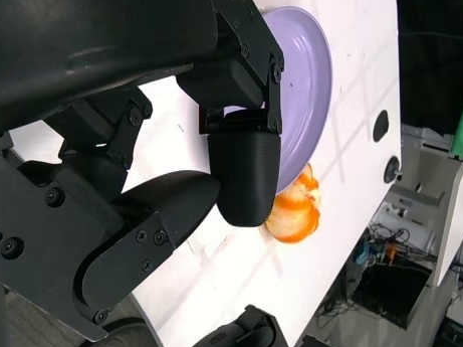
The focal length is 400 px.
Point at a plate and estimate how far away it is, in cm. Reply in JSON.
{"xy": [304, 82], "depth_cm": 45.4}
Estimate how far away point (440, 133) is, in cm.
99.4
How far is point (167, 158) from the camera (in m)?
0.341
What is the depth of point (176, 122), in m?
0.338
